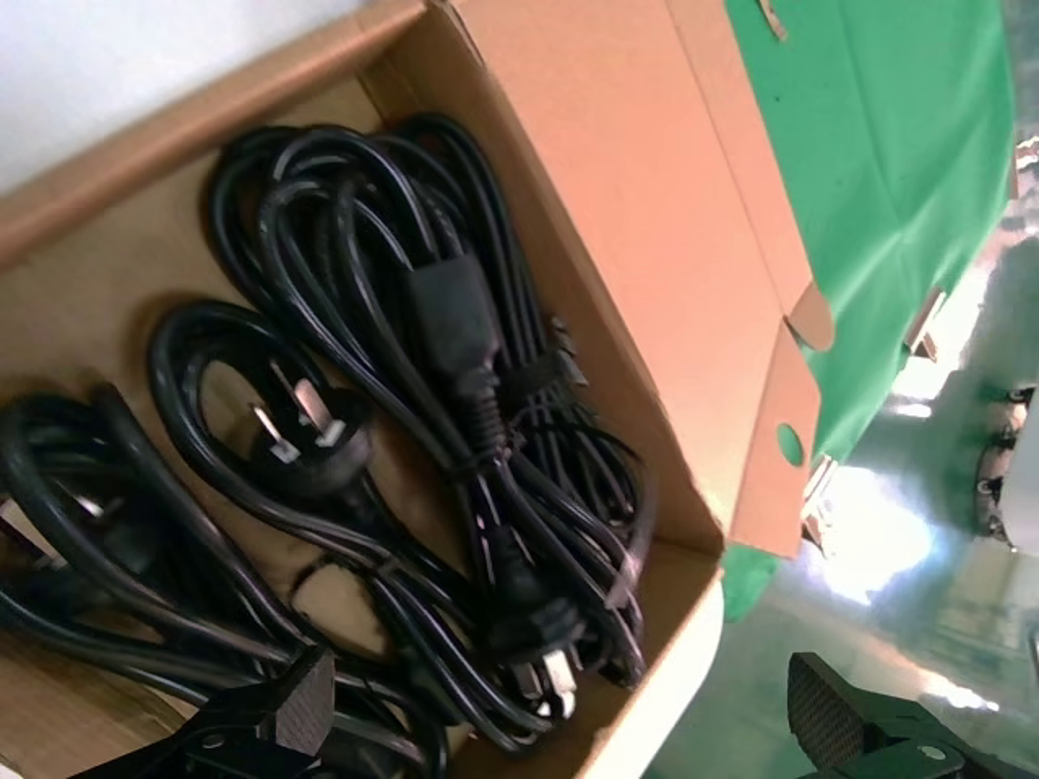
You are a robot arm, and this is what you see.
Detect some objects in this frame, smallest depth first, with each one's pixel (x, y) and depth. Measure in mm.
- black power cable: [219, 625]; 178 mm
- black power cable: [307, 476]; 181 mm
- black power cable: [396, 257]; 195 mm
- open cardboard box: [625, 142]; 258 mm
- green cloth: [890, 122]; 470 mm

